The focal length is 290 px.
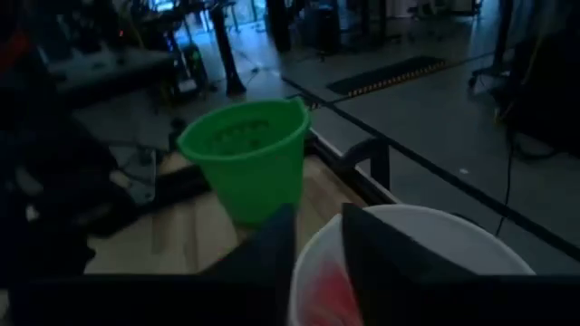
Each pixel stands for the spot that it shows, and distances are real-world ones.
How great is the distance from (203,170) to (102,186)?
0.500 ft

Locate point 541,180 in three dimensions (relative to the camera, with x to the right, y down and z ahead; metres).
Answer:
(1.318, 0.082, 1.541)

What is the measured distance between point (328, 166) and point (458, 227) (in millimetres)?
291

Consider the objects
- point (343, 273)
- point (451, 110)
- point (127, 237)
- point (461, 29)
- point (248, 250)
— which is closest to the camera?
point (248, 250)

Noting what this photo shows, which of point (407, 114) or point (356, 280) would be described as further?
point (407, 114)

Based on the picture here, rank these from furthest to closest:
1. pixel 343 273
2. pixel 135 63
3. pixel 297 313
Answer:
pixel 135 63, pixel 343 273, pixel 297 313

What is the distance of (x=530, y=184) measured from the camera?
153.1 cm

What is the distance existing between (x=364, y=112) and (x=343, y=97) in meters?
0.414

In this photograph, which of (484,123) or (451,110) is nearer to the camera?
(484,123)

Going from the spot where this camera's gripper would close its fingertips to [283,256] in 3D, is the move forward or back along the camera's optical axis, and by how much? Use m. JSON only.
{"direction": "back", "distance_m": 0.039}

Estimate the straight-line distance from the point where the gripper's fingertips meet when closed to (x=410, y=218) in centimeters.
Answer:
14.9

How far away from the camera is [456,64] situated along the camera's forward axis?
3.183 meters

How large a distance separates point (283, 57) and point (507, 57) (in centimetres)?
290.8

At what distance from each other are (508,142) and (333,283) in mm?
2133

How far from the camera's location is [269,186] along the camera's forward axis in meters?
0.348

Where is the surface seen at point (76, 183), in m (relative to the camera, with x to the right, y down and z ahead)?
(-0.139, 0.012, 0.187)

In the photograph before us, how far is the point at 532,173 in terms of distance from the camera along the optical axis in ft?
5.242

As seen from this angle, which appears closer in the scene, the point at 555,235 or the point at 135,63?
the point at 135,63

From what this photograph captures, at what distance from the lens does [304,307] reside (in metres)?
0.188

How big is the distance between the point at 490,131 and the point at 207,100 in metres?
2.818

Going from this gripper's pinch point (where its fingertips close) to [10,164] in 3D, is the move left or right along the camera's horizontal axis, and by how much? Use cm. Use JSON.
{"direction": "left", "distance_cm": 23.7}

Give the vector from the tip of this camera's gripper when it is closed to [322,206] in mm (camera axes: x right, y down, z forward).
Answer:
(32, 41, 309)

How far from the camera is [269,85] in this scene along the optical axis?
3.582 meters

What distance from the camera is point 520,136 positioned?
6.112 feet

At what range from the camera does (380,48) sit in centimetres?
416.3

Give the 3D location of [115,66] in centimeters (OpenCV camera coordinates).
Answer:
(-50.6, -28.2, 83.4)

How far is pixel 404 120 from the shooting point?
2333 mm
